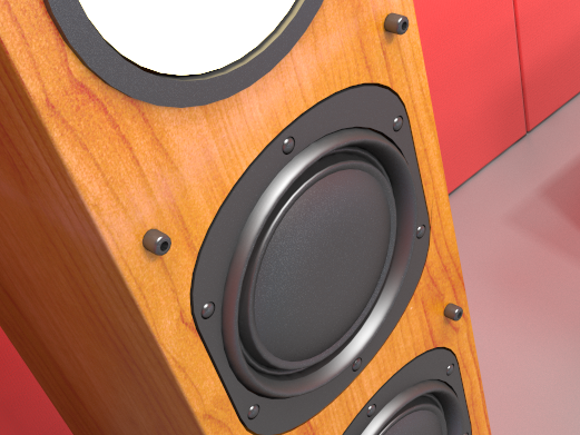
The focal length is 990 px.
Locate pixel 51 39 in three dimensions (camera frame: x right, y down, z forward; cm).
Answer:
(-8, -6, 34)

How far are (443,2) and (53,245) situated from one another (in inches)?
37.6

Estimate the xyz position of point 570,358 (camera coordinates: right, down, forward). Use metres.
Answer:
(0.35, 0.17, 1.23)

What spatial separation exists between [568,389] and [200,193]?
0.89 m

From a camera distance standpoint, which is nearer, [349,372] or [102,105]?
[102,105]

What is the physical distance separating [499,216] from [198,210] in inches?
42.1

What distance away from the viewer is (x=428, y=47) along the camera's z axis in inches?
51.8

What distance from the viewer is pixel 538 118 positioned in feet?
5.07

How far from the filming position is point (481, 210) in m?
1.45

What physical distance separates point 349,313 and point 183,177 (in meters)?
0.15

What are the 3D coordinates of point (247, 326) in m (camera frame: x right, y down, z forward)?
(-0.02, 0.05, 0.47)

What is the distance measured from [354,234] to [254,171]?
0.27 feet

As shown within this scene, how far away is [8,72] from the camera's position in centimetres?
34

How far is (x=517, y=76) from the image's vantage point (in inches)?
57.6

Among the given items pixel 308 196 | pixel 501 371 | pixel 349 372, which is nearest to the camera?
pixel 308 196

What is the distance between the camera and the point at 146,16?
14.9 inches

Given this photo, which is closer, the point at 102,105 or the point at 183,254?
the point at 102,105

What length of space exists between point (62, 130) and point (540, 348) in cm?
100

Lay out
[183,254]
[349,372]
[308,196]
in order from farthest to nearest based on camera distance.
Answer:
[349,372]
[308,196]
[183,254]

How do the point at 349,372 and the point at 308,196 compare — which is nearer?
the point at 308,196

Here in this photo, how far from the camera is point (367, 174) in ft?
1.66

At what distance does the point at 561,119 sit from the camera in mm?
1552

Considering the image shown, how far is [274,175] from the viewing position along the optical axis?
17.7 inches
